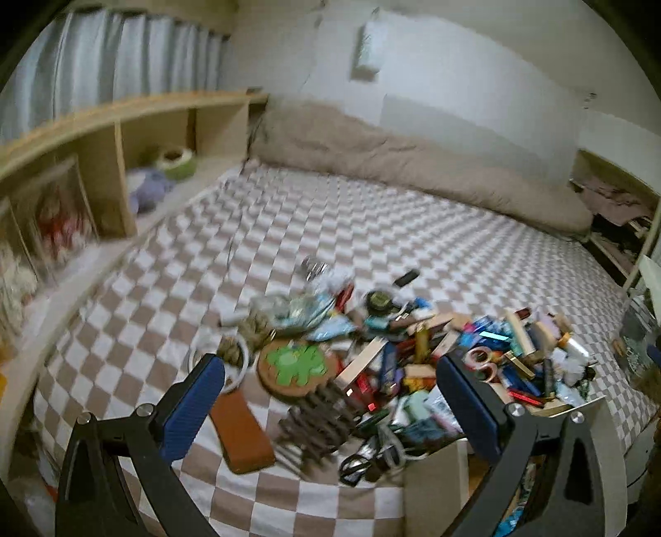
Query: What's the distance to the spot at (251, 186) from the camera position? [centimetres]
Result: About 74.0 centimetres.
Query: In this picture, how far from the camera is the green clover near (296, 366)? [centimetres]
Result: Its depth is about 29.3 centimetres.
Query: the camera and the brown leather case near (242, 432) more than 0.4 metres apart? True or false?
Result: false
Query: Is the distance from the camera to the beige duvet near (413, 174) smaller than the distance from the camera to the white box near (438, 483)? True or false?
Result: false
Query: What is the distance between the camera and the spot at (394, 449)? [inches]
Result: Somewhere near 8.8 inches.
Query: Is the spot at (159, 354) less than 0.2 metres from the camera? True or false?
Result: false
